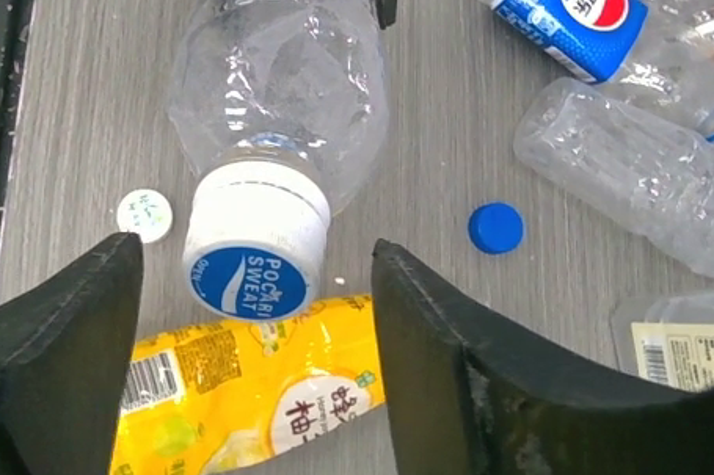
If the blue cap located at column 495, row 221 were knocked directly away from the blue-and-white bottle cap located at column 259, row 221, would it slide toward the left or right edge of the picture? right
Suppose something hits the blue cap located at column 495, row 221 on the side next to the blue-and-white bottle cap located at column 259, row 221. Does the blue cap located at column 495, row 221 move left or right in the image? right
